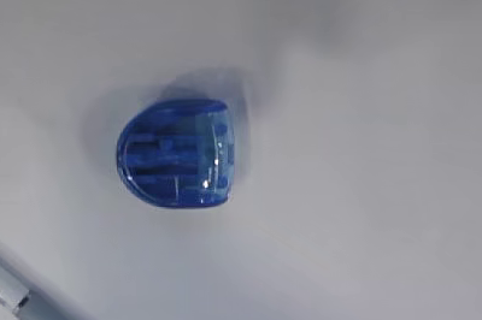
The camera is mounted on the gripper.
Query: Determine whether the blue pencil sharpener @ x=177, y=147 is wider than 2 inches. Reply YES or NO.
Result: NO
